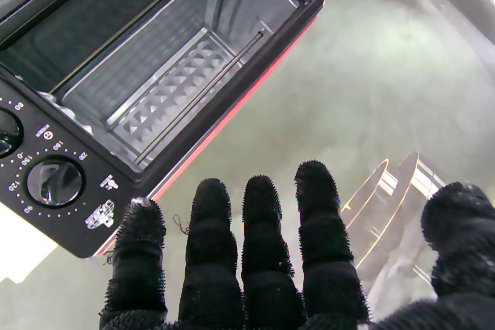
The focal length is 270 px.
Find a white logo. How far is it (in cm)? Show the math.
Position in the image: (102, 216)
Edge pixels: (92, 229), (114, 207)
Size in pixels = √((114 − 92)² + (229 − 207)²) = 31 px
Real size ≈ 2.3 cm
Depth = focal length × real size / size in pixels = 270 × 2.3 / 31 = 20.0 cm
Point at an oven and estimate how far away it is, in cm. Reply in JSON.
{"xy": [55, 107], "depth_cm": 21.4}
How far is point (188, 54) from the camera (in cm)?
41.7
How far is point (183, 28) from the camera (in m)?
0.414
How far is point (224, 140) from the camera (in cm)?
66.3
